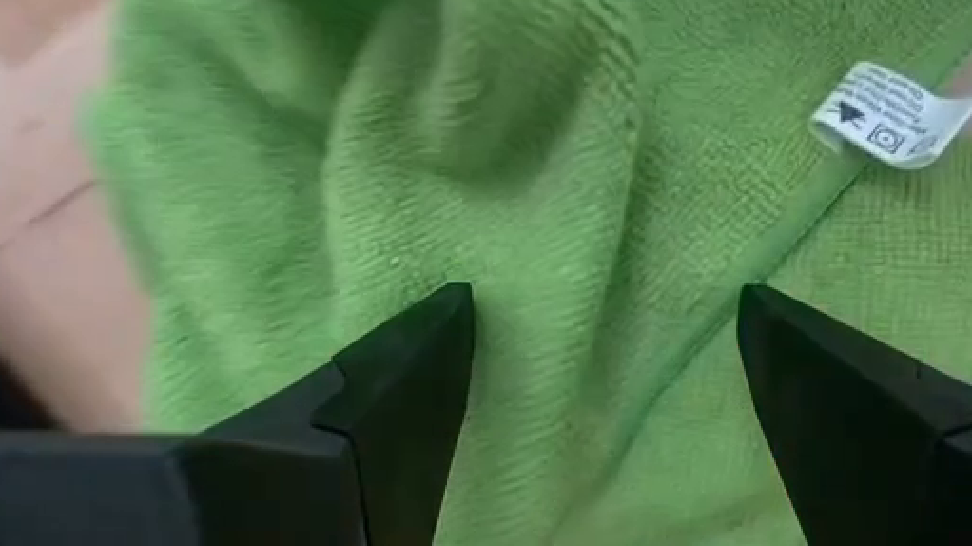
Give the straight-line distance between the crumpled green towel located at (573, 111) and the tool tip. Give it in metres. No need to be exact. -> roughly 0.04 metres
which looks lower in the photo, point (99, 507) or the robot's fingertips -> point (99, 507)
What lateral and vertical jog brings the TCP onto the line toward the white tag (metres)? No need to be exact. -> right by 0.05 metres, up by 0.03 metres
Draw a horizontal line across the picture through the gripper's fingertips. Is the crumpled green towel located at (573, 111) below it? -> no
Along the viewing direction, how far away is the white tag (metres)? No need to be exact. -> roughly 0.12 metres
